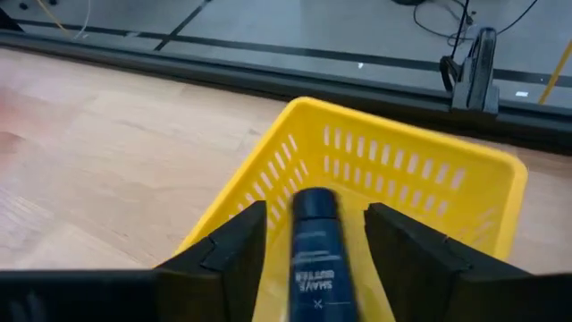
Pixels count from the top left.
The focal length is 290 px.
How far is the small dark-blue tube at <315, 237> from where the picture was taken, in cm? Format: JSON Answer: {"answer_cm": 14.2}
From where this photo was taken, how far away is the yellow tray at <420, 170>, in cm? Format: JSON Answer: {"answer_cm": 14.8}
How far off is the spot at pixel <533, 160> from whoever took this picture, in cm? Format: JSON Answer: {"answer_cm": 17.8}
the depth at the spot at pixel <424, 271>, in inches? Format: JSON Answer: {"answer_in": 2.7}
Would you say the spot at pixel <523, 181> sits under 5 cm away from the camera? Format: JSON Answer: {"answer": false}
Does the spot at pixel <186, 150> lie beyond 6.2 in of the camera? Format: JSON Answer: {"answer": true}
